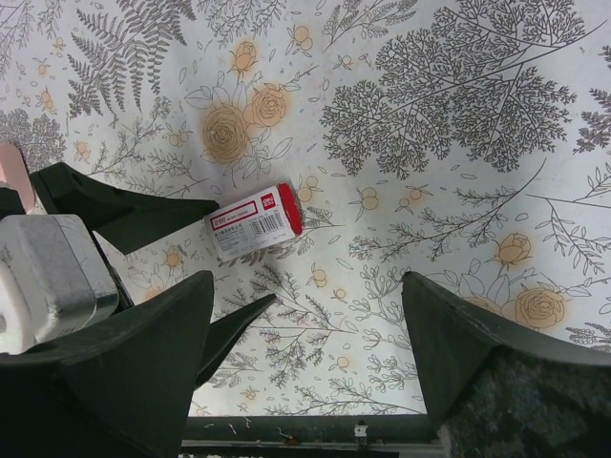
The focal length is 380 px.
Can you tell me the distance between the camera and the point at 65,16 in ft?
1.03

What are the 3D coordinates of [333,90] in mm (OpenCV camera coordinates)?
(16, -94, 246)

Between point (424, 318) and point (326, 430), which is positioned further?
point (326, 430)

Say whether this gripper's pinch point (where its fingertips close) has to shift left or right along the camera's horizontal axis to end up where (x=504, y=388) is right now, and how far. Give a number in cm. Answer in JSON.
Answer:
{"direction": "right", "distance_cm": 3.8}

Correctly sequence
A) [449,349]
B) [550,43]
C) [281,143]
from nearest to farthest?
[449,349]
[550,43]
[281,143]

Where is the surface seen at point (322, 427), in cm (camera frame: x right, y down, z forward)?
(1.1, 16.8, 32.1)

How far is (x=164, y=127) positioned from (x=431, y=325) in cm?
26.7

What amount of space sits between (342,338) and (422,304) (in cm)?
16.8

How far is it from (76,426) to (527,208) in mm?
234

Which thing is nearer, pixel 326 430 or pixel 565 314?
pixel 565 314

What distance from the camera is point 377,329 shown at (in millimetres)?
268

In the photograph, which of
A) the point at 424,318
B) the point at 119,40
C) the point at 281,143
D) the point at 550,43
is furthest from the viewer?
the point at 119,40

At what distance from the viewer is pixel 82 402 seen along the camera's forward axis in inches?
2.53

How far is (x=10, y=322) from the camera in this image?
0.12 m

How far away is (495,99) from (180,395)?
21.8 centimetres

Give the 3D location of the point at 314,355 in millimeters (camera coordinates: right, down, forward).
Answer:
(4, 95, 291)

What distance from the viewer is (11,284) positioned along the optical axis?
0.11m

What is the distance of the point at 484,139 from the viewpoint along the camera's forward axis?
0.721 ft

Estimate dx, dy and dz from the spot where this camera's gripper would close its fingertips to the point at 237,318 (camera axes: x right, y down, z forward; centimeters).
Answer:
(-4.4, 3.4, 8.3)

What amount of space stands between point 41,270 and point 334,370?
0.22 metres

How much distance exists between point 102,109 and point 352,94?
0.22 meters

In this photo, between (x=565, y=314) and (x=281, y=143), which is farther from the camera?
(x=281, y=143)

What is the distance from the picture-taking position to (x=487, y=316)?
0.313 feet

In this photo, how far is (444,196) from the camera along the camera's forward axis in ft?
0.77

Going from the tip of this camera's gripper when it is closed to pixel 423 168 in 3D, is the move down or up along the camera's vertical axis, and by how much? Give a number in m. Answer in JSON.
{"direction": "up", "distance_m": 0.060}

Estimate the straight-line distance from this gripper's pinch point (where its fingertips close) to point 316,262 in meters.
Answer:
0.13

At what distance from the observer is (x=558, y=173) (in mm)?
209
